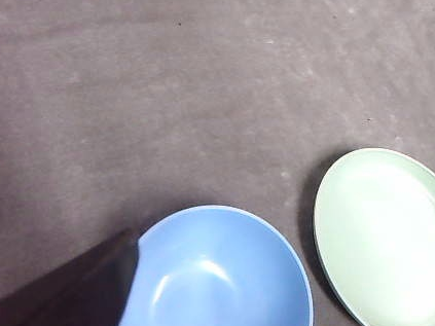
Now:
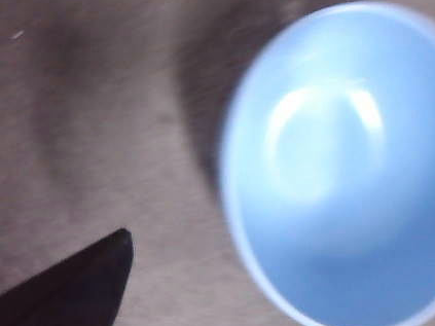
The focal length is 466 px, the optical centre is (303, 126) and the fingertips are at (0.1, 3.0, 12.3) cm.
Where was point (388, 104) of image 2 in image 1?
[236, 271]
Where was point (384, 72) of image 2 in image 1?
[229, 247]
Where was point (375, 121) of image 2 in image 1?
[230, 284]
